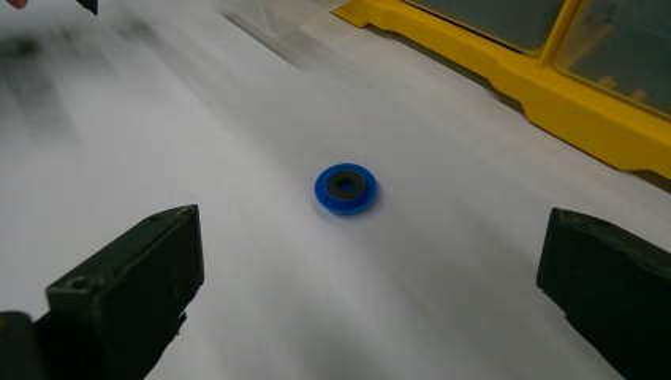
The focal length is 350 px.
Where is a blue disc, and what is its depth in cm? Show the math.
Pixel: (345, 186)
Endpoints: (315, 189), (375, 189)
Apparent size = 375 − 315 = 60 px
Actual size ≈ 2.8 cm
Depth = focal length × actual size / apparent size = 350 × 2.8 / 60 = 16.3 cm
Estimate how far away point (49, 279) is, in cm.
15.3
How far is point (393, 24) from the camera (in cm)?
23.4
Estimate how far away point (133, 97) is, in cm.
23.1
